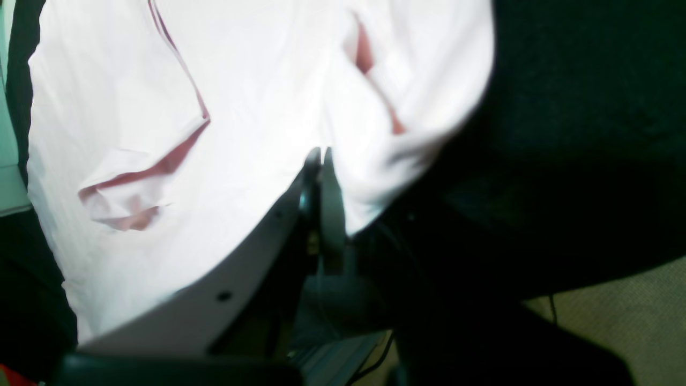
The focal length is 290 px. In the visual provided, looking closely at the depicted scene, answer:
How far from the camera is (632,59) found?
71 mm

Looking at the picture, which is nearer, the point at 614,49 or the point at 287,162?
the point at 614,49

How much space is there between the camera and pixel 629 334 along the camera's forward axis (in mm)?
639

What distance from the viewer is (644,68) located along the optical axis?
0.229 ft

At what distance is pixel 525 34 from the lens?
81 millimetres

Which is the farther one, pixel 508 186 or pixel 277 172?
pixel 277 172

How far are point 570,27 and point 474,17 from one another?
0.079ft

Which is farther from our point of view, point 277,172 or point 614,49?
point 277,172

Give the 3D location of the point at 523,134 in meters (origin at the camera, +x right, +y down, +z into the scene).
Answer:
(0.051, -0.016, 0.082)

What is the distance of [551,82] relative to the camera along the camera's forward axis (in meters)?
0.080

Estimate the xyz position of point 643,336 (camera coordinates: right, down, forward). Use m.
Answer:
(0.651, 0.311, 0.626)

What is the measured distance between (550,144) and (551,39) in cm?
2.8

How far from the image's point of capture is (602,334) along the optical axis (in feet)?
2.193

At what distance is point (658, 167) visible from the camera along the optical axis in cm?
7.3

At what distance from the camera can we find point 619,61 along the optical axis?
0.236ft

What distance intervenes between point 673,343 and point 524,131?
88.8cm

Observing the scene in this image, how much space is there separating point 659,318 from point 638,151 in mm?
836

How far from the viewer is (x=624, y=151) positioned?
76 millimetres

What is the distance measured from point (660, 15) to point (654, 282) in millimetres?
808

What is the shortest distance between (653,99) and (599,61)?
1.5cm

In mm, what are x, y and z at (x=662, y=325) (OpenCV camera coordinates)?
(670, 278, 603)
